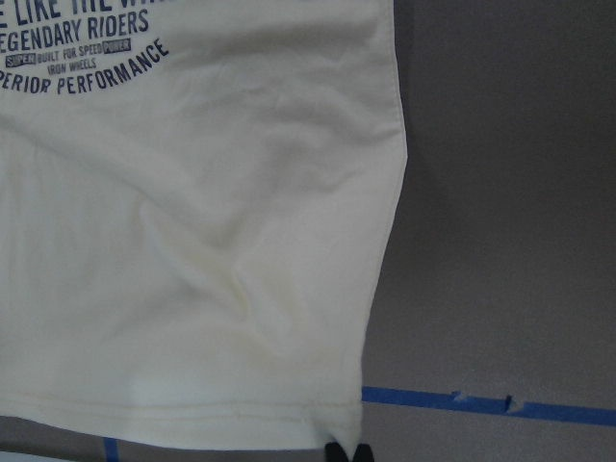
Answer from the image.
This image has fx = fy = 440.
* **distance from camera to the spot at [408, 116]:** 24.2 centimeters
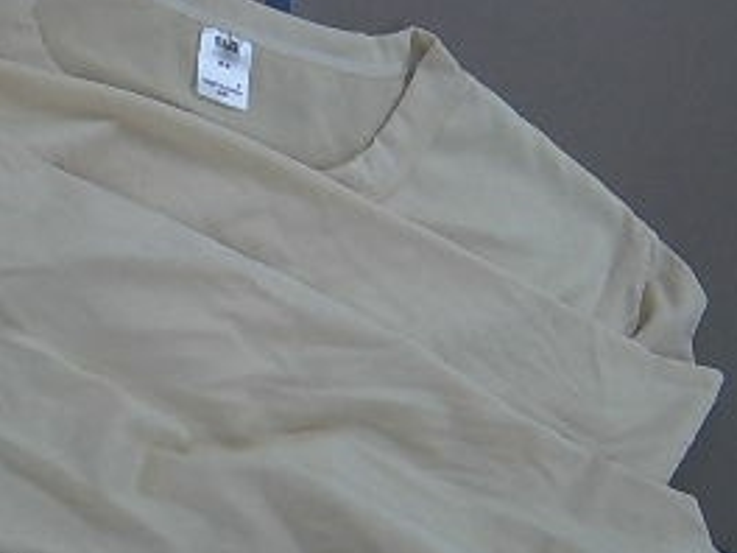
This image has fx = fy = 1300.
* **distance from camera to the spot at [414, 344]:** 45.9 centimeters
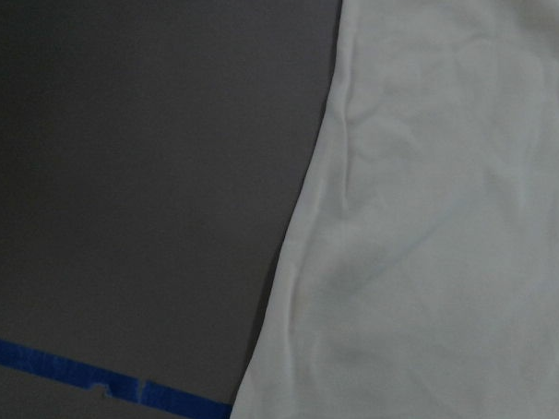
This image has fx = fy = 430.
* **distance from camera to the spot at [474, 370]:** 18.9 centimeters
